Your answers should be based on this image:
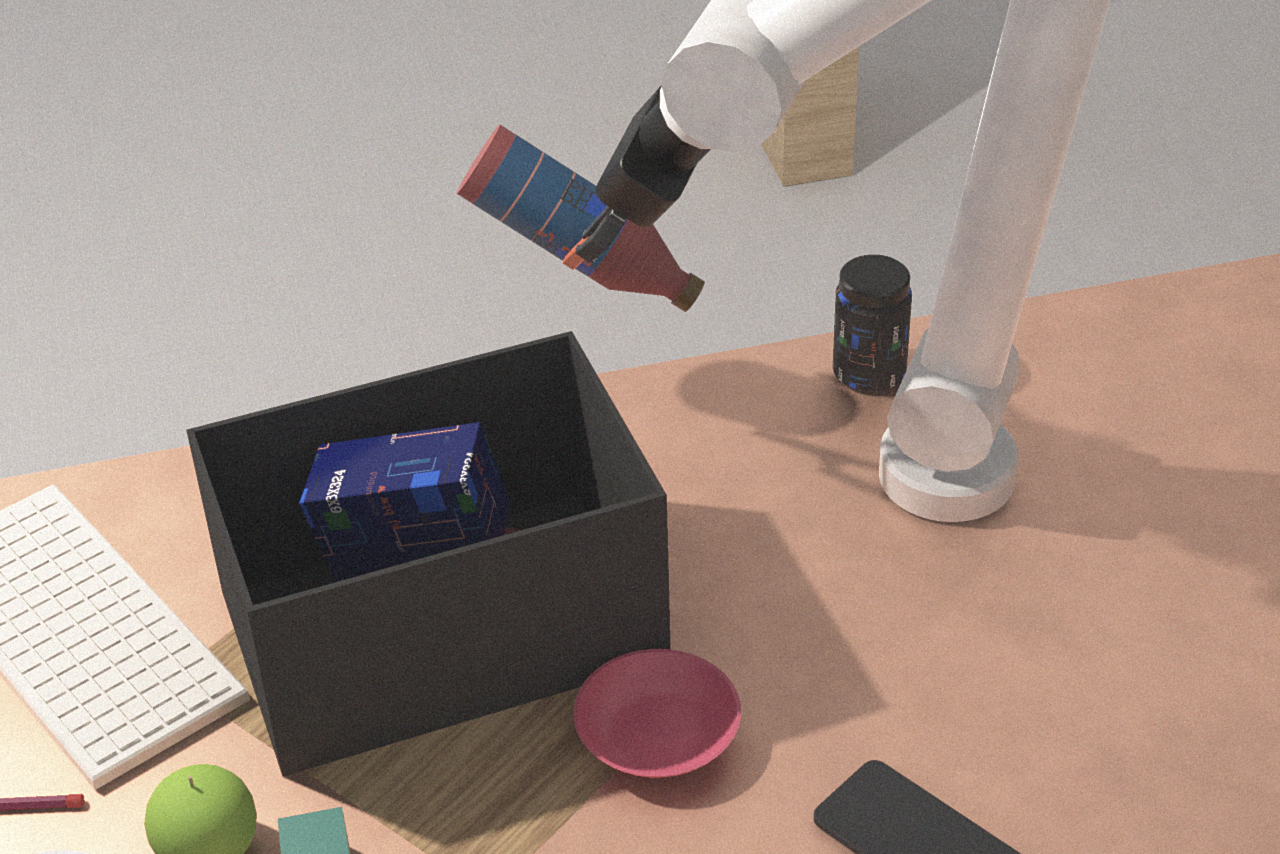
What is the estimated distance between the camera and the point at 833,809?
58.51 inches

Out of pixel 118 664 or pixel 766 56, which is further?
pixel 118 664

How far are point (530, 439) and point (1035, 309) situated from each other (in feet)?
1.680

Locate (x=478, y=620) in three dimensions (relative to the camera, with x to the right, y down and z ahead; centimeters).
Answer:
(-11.4, 13.7, 150.5)

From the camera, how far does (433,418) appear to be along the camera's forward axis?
1635 mm

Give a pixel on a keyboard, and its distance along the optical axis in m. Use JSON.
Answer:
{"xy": [98, 644], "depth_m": 1.611}

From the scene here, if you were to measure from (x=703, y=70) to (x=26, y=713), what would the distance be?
0.691 meters

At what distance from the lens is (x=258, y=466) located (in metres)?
1.602

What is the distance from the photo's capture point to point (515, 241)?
3.599 meters

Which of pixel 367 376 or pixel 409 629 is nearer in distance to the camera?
pixel 409 629

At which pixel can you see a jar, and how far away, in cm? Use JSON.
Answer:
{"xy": [872, 323], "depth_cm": 177.9}

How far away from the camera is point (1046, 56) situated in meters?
1.434

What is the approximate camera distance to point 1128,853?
1461mm

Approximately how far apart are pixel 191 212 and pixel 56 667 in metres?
2.191

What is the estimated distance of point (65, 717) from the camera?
1.557m

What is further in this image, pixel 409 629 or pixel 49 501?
pixel 49 501

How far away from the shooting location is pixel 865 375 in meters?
1.817

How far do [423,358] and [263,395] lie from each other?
0.841ft

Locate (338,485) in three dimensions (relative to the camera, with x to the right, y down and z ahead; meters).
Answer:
(-0.219, 0.042, 1.545)
